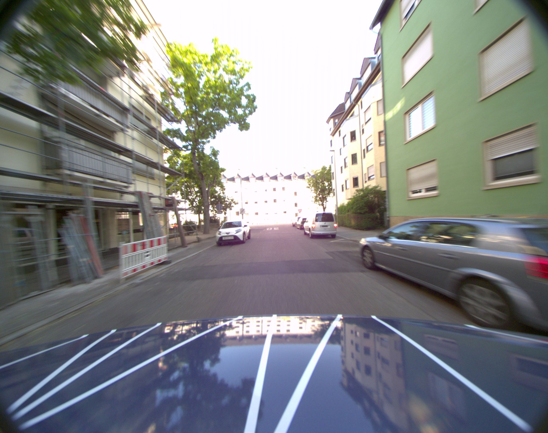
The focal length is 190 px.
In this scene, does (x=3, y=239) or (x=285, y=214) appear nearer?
(x=3, y=239)

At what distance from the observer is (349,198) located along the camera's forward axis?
23504 mm

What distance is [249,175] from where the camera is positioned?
53920 mm

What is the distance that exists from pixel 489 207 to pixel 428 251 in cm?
522

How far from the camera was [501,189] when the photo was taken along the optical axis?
592 centimetres

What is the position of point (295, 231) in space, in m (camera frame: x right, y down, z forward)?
(2.13, 1.35, 20.22)

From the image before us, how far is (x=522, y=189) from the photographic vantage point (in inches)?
214

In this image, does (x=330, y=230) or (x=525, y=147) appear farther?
(x=330, y=230)

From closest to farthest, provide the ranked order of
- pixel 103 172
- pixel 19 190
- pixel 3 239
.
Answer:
pixel 3 239, pixel 19 190, pixel 103 172

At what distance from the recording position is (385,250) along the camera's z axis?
445cm

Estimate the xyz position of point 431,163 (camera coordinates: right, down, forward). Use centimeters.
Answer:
(704, -247, 864)

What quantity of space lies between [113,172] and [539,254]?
12457 millimetres

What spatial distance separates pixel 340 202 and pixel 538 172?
2468cm

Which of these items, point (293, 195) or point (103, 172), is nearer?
point (103, 172)

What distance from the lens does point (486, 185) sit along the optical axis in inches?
252

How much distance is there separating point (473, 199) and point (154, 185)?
53.3 ft

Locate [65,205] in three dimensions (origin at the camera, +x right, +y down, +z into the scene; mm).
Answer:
(-6708, -416, 6164)

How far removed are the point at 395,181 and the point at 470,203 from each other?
4.50 m

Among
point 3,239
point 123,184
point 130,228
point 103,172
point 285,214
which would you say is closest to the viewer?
point 3,239

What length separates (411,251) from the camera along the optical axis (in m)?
3.72

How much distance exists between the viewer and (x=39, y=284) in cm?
552

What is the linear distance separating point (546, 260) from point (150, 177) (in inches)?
614

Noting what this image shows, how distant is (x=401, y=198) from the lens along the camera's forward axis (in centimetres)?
1072
